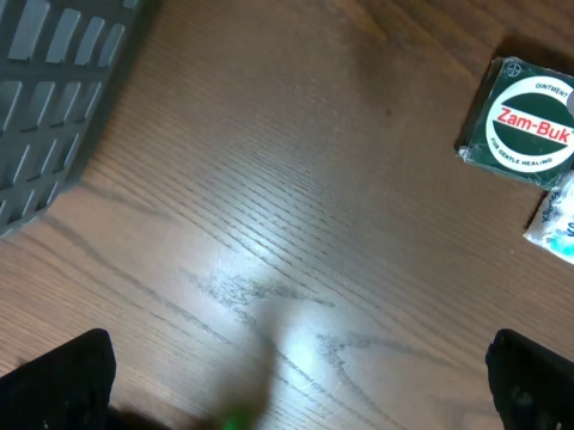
**How far is the dark green Zam-Buk tin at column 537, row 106 from where the picture was taken?**
~22.6cm

**Up or down from the gripper's aim in the wrist cam: how far to the dark green Zam-Buk tin?**
Up: 3.0cm

**is the dark green Zam-Buk tin on the gripper's right side
True or false?**
True

